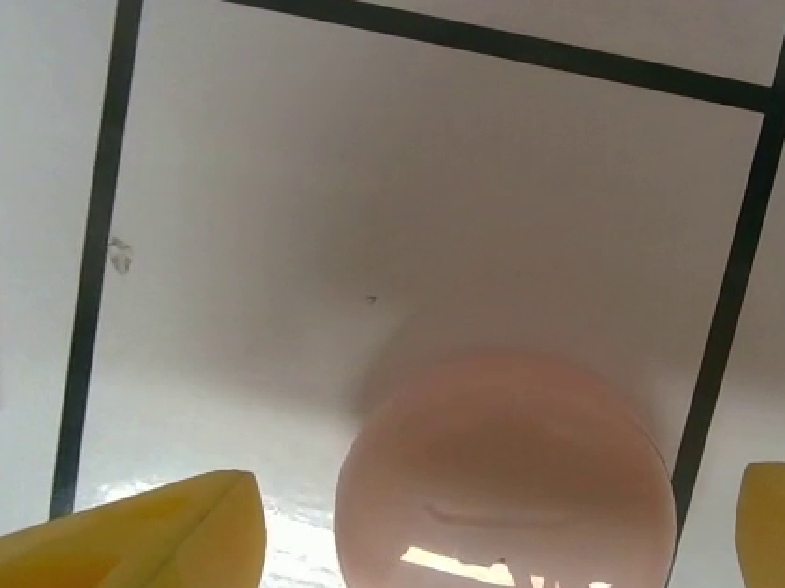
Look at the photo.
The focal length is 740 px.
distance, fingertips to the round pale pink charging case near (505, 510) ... 0.3 in
